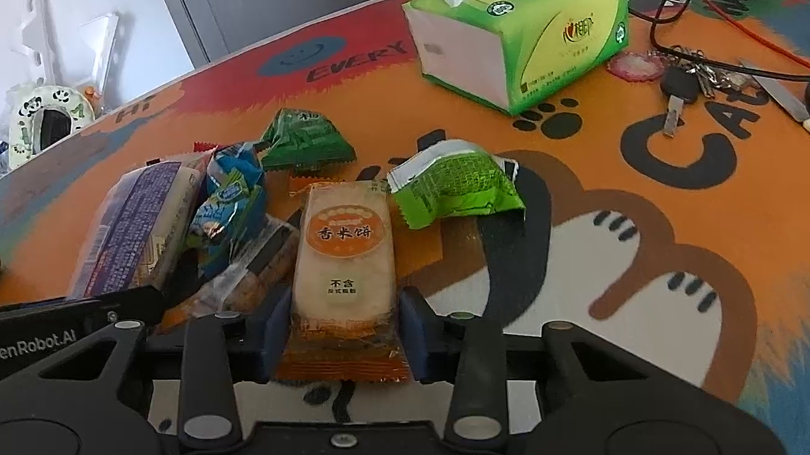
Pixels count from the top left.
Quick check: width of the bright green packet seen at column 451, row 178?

I'd put it at 34 mm.

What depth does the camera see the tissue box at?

Around 224 mm.

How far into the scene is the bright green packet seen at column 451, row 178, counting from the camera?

It's about 186 mm away.

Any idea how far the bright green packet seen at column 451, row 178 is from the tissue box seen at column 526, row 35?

Best guess: 102 mm.

